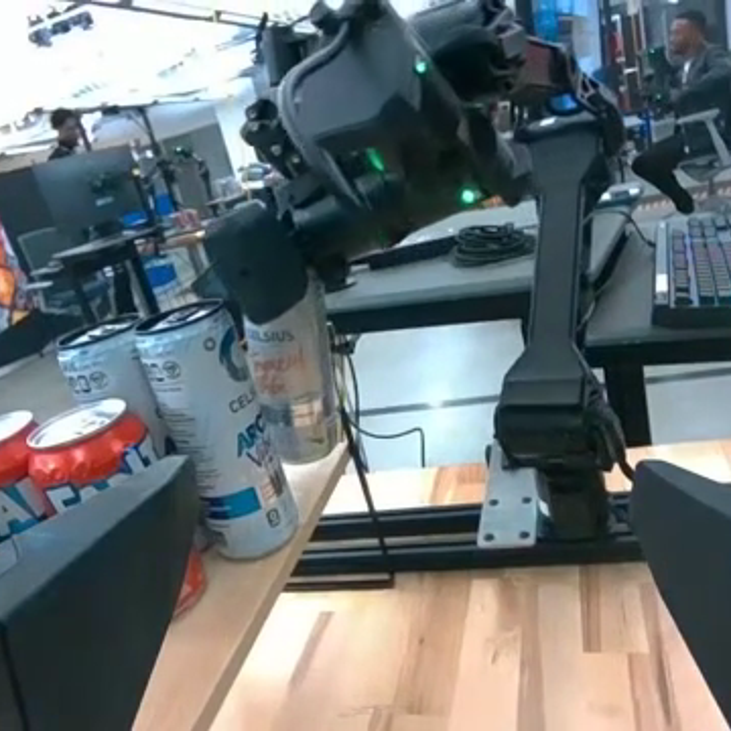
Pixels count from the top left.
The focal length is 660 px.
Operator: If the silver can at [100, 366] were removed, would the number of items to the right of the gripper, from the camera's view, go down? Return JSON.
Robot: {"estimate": "no"}
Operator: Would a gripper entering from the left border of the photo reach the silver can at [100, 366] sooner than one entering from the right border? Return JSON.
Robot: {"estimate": "yes"}
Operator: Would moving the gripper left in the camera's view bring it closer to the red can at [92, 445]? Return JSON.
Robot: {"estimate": "yes"}
